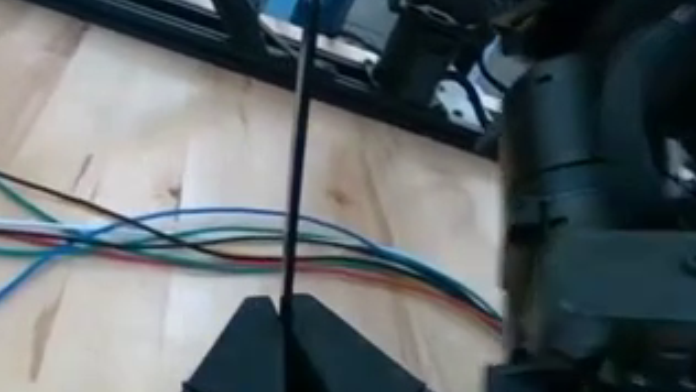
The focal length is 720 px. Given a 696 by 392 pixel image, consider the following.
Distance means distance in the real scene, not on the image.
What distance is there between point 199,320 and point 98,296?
1.79 inches

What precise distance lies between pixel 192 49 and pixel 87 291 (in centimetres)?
30.9

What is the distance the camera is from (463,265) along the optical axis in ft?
1.508

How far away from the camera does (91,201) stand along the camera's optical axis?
0.341 m

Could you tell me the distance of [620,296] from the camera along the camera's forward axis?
172 mm

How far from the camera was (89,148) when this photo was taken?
1.244 ft

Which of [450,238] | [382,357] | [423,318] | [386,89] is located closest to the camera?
[382,357]

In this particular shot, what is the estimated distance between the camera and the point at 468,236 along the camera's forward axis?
1.640ft

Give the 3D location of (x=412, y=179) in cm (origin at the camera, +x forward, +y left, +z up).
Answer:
(53.9, -4.4, 1.2)

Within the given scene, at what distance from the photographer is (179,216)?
0.361m

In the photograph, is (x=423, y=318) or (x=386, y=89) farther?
(x=386, y=89)

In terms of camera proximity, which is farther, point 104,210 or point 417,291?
point 417,291

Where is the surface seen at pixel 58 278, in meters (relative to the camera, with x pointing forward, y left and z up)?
(0.284, 0.122, -0.035)

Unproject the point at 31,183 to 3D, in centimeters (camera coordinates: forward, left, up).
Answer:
(32.3, 15.2, 0.6)

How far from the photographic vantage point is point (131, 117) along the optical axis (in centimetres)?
42.9

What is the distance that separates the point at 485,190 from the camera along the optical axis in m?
0.584

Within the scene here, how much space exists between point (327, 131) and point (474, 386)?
0.810ft

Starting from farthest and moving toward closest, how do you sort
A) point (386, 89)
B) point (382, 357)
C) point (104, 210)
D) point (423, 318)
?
point (386, 89), point (423, 318), point (104, 210), point (382, 357)

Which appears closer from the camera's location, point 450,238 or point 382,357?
point 382,357

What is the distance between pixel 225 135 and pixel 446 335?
19.0 centimetres

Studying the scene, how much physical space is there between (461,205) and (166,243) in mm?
264

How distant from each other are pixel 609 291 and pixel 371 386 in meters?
0.111

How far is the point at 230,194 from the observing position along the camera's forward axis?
15.97 inches
